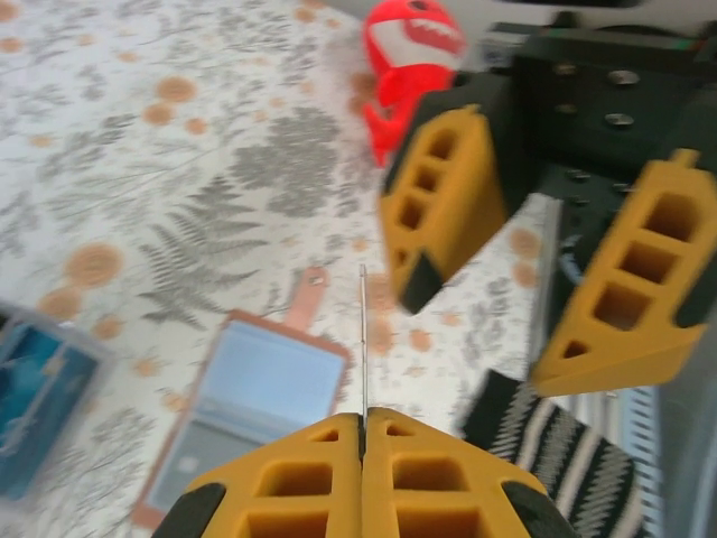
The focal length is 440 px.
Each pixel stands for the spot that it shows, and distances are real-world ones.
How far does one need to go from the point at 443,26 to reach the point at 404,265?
43.5 cm

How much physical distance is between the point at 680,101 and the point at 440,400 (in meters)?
0.29

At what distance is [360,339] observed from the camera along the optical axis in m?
0.37

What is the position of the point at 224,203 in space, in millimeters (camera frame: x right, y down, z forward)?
(-120, -61, 409)

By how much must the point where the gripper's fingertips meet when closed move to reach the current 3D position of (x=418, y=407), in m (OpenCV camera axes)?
(0.050, 0.077, 0.263)

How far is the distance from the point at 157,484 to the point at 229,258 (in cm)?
18.0

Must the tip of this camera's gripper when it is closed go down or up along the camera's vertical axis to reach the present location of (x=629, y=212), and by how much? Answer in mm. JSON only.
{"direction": "up", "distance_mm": 49}

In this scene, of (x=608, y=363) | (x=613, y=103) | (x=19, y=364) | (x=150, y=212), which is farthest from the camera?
(x=150, y=212)

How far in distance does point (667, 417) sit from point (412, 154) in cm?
42.0

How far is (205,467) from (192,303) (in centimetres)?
12.7

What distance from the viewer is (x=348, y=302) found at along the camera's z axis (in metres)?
0.39

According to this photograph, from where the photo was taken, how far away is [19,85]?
419 millimetres

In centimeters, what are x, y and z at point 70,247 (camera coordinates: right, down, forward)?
(-23.0, -1.8, 35.5)

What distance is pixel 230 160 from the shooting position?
17.06 inches

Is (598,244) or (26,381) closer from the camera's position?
(26,381)

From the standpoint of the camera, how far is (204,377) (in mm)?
320

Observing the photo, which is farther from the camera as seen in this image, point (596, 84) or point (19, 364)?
point (19, 364)

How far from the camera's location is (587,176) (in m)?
0.15

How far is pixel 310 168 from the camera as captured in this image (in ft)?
1.48

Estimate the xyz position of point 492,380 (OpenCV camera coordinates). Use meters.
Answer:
(0.119, 0.095, 0.378)

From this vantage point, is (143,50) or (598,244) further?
(143,50)

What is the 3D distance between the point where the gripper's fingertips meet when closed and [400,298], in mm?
54

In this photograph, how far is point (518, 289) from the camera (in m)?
0.44

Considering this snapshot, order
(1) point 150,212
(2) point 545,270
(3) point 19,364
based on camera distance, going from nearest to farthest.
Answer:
(3) point 19,364 < (1) point 150,212 < (2) point 545,270

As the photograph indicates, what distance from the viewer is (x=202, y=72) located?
484mm

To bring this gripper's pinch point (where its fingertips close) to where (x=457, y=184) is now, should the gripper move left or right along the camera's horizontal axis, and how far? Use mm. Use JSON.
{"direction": "right", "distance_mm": 30}

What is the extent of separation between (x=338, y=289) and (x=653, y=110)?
0.971ft
